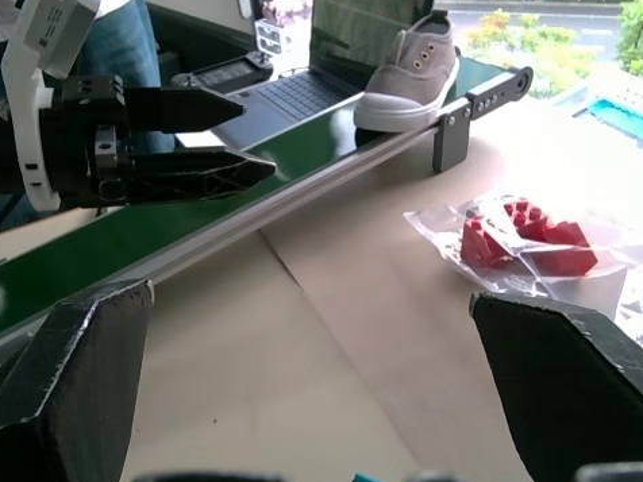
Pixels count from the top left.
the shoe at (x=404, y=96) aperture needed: 6 centimeters
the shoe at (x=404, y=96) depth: 49 centimeters
